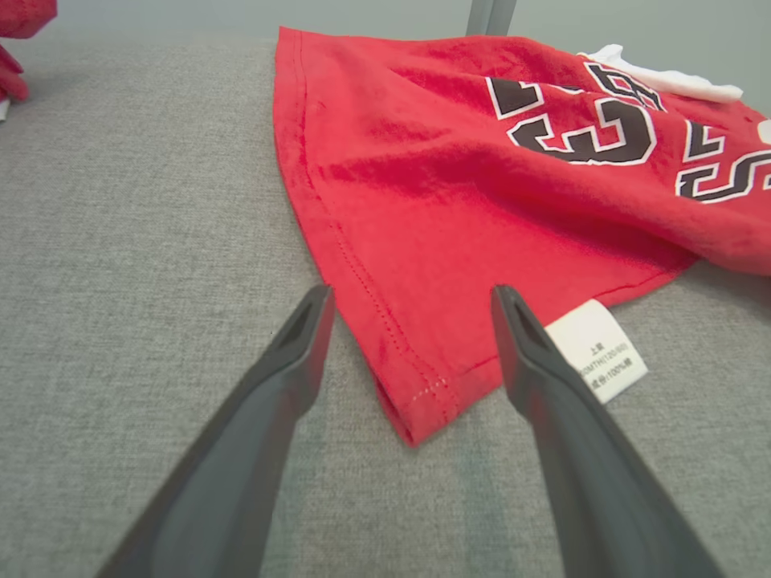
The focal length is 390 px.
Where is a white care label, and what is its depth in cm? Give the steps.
Location: (588, 335)
Opposite edges: (570, 311), (625, 389)
Size in pixels = √((625 - 570)² + (389 - 311)²) = 95 px
Actual size ≈ 3.0 cm
Depth = focal length · actual size / size in pixels = 390 · 3.0 / 95 = 12.3 cm
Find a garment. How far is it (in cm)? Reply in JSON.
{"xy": [491, 163], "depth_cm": 17.4}
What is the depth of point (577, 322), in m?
0.136
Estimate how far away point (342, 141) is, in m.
0.194
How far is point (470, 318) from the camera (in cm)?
14.1
